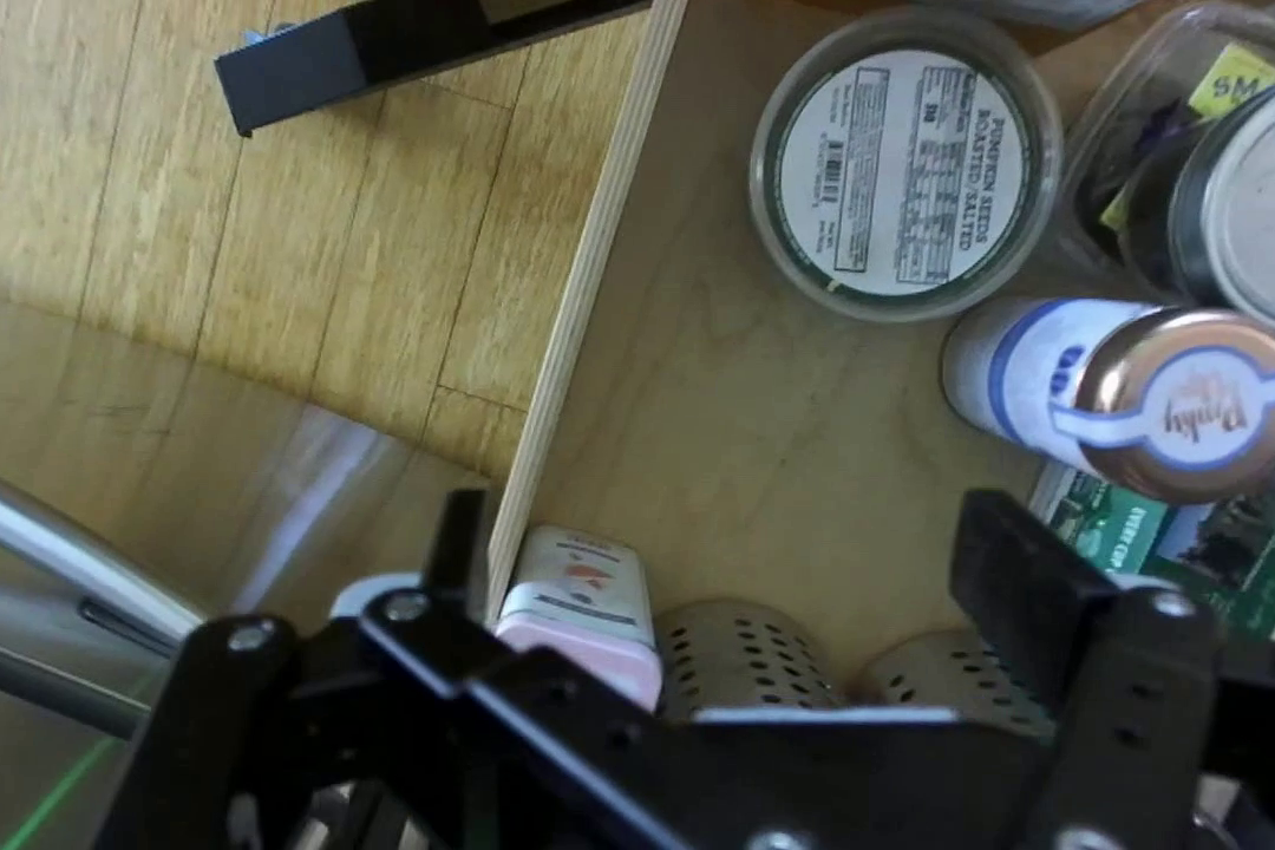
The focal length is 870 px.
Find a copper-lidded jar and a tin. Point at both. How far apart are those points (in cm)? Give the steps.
Copper-lidded jar: at (1191, 401), depth ≈ 29.4 cm
Tin: at (906, 171), depth ≈ 34.4 cm
Gap across the image ≈ 12.0 cm
Depth gap = 34.4 - 29.4 = 5.0 cm
Total distance = √(gap across the image² + depth gap²) = √(12.0² + 5.0²) = 13.0 cm
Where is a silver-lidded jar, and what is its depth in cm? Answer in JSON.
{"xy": [1255, 207], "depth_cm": 28.4}
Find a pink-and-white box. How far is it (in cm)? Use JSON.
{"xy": [583, 608], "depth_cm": 34.4}
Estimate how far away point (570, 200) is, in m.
0.95
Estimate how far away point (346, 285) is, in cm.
99.1
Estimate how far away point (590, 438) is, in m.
0.44
